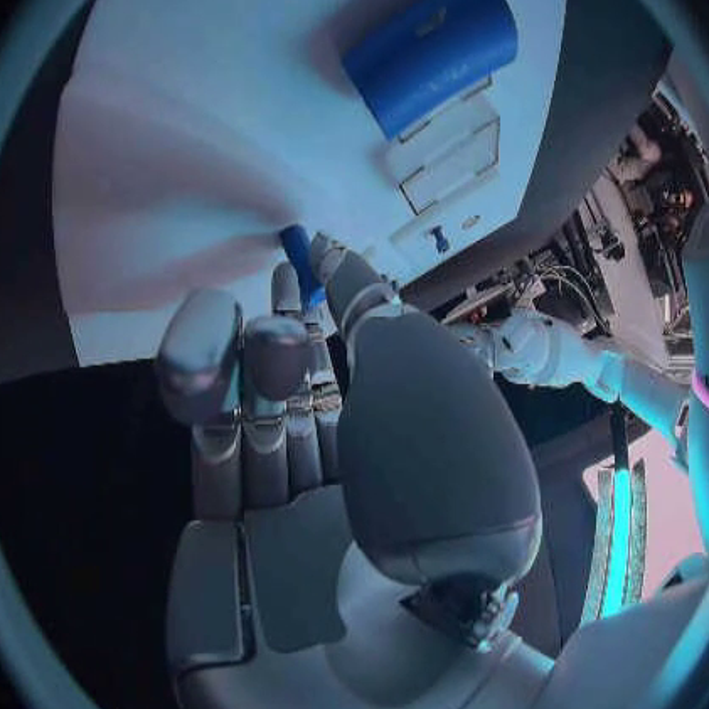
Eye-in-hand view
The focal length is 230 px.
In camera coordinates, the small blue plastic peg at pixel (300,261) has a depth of 118 millimeters.
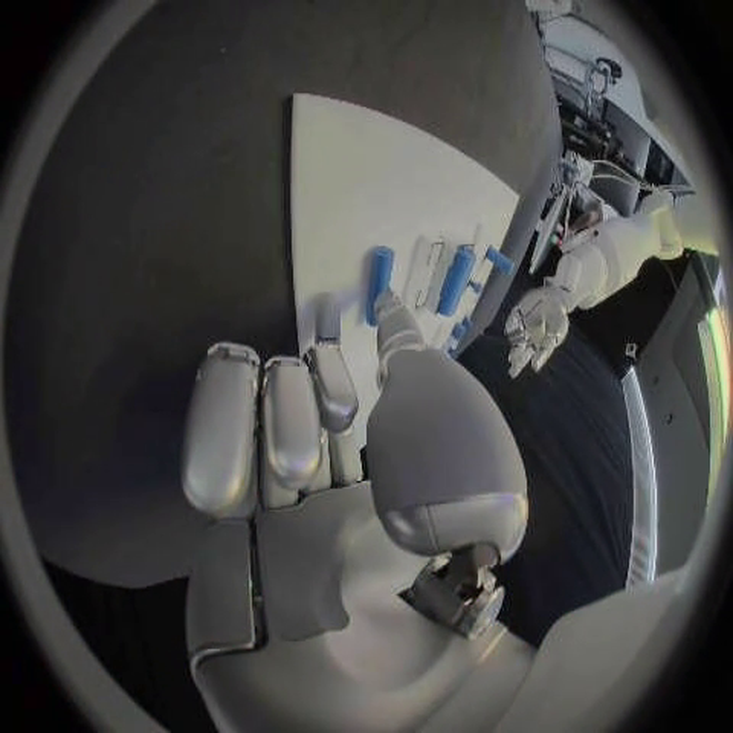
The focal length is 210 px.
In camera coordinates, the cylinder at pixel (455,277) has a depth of 184 millimeters.
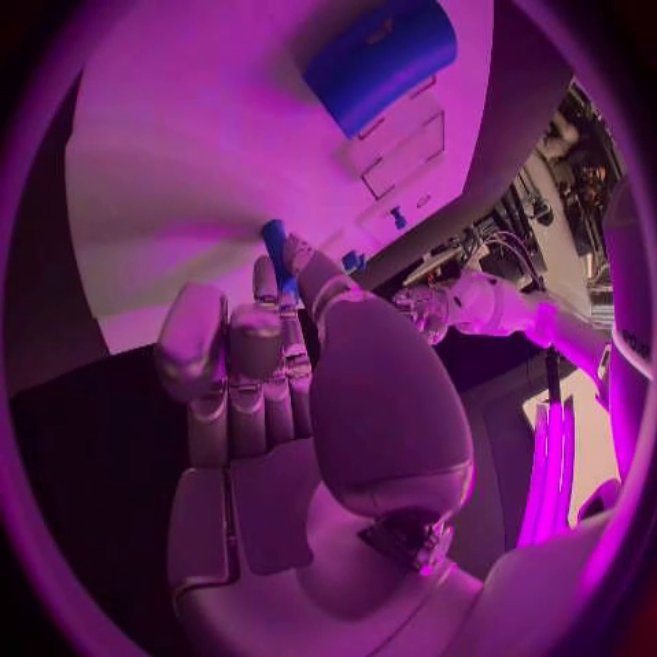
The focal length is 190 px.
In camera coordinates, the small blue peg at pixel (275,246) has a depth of 113 millimeters.
